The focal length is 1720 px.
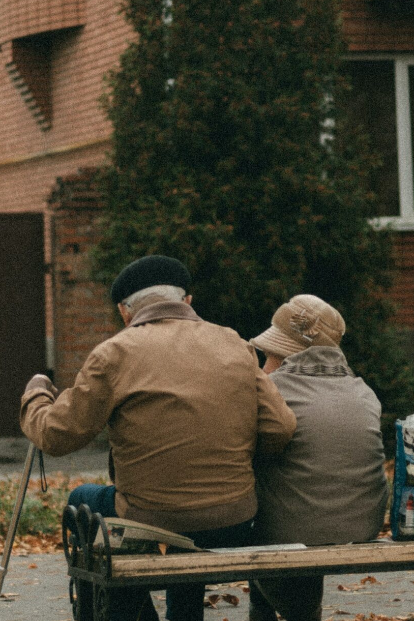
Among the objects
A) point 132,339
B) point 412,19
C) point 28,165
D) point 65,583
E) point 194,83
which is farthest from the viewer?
point 28,165

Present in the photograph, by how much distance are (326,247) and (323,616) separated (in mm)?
6749

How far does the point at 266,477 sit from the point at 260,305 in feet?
24.6

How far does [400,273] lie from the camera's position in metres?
18.1

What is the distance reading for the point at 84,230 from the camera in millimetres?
16907

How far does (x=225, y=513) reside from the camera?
6.63 meters

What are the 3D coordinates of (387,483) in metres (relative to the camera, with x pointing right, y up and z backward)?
(0.76, -0.73, -7.27)

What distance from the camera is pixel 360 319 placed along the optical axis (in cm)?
1468

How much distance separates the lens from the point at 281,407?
6701 mm

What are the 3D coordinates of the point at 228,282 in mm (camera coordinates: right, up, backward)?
(173, 233, -14068)

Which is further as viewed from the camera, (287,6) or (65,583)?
(287,6)

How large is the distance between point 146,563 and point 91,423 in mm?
594

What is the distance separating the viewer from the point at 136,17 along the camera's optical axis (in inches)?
594

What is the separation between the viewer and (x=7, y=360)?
56.0 ft

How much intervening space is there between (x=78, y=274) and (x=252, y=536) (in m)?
10.2

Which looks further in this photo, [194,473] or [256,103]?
[256,103]

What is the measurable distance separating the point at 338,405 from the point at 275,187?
7.43 metres

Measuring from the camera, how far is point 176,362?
257 inches

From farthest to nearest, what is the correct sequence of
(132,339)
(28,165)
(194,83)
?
(28,165), (194,83), (132,339)

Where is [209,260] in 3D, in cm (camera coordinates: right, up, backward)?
(2, 41, -1414)

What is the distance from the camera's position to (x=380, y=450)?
6896 millimetres

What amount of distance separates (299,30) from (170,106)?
1304 millimetres

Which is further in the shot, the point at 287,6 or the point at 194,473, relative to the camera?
the point at 287,6
